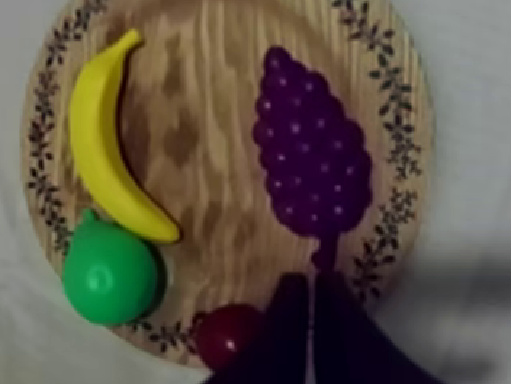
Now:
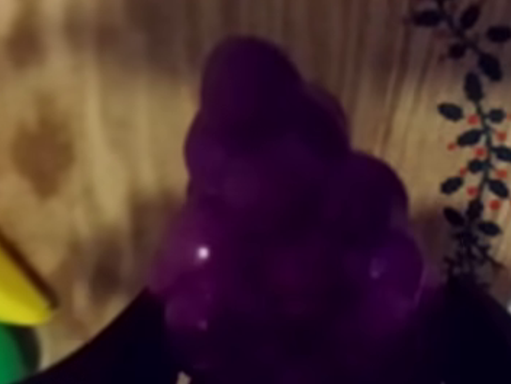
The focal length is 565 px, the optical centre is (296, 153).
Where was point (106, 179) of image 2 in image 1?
[216, 149]
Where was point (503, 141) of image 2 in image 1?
[404, 85]
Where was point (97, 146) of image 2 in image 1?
[212, 131]
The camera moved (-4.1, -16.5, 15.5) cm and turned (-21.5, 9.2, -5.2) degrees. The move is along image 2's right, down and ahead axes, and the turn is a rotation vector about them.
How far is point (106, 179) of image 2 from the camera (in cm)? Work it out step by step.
Match in image 1: (216, 149)
Lens distortion: too large to triangulate
Estimated depth ≈ 20.2 cm
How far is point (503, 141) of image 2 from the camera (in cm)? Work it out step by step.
Match in image 1: (404, 85)
Lens distortion: too large to triangulate
Estimated depth ≈ 16.9 cm
